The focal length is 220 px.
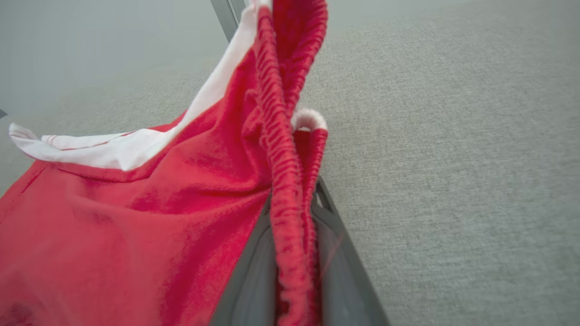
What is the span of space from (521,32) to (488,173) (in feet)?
0.595

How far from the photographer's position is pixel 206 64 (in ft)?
0.940

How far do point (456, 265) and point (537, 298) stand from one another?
3.1 cm

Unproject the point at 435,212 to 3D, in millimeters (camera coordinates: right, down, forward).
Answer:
(76, 26, 116)

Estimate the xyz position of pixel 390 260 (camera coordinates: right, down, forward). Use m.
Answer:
(0.049, 0.048, 0.108)

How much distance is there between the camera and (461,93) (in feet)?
0.527

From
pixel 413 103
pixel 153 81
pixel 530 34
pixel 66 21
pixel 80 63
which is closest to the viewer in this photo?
pixel 413 103

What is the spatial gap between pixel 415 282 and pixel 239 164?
4.12 inches

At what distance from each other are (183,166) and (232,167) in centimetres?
3.2

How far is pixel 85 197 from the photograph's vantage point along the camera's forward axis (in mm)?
153

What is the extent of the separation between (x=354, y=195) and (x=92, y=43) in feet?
2.708

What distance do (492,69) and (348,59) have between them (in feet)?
0.382

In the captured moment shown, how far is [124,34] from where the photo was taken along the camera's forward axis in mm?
578

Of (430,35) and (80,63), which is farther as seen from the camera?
(80,63)

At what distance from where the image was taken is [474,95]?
0.515 ft

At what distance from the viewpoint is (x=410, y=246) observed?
10.9 centimetres

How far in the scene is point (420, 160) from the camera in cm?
13.5

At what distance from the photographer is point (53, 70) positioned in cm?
66.3

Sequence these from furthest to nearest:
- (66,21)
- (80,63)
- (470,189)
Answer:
(80,63) > (66,21) > (470,189)

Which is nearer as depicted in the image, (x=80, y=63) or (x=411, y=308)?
(x=411, y=308)

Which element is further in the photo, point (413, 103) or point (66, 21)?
point (66, 21)

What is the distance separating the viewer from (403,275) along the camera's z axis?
10.3cm

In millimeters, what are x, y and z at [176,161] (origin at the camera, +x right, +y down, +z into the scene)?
(-70, 0, 136)
